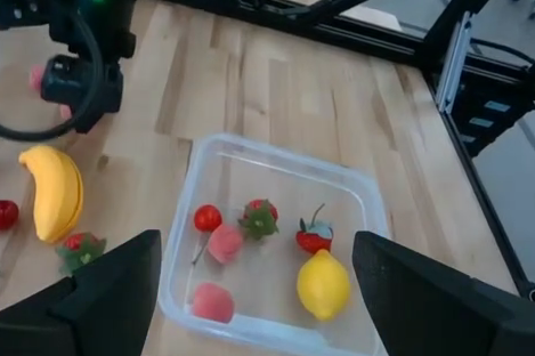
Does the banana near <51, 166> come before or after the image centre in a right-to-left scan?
after

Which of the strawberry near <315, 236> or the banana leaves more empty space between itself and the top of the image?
the strawberry

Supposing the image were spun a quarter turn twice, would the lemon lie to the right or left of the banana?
left

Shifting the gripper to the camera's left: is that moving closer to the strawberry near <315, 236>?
no

